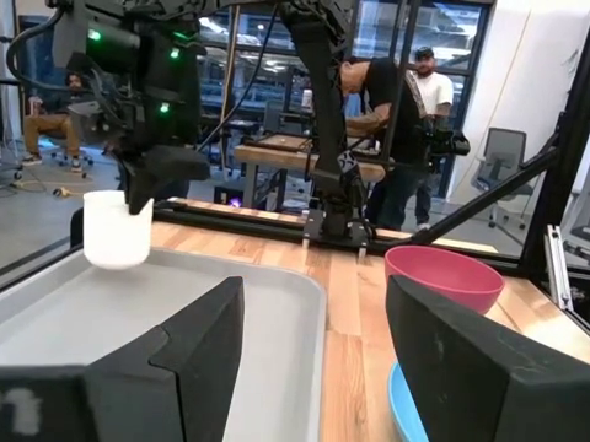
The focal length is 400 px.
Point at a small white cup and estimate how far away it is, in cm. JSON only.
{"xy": [117, 231], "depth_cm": 50.2}
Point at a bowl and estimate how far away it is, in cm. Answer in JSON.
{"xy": [445, 270], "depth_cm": 58.8}
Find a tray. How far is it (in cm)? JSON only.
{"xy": [74, 312], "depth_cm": 45.1}
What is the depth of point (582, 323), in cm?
57.4
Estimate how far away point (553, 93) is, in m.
3.631
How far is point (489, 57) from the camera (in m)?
3.789
